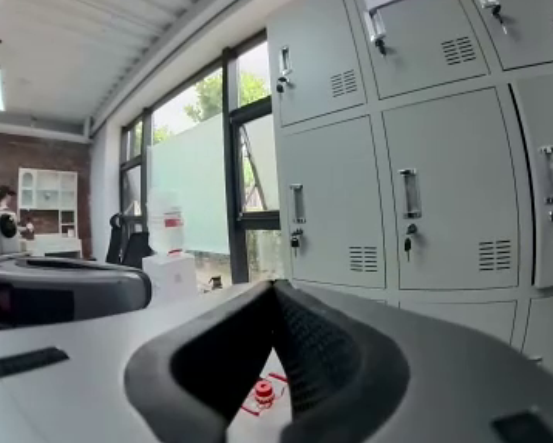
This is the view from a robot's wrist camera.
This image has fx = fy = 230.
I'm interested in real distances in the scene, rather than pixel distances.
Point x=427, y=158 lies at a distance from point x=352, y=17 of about 430 millimetres.
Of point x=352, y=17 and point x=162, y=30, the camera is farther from point x=162, y=30.
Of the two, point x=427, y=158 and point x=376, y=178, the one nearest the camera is point x=427, y=158.
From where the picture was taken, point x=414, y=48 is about 393 millimetres away.
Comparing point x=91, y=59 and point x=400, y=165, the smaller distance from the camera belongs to point x=400, y=165.
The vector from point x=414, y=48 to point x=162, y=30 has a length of 2261 millimetres.
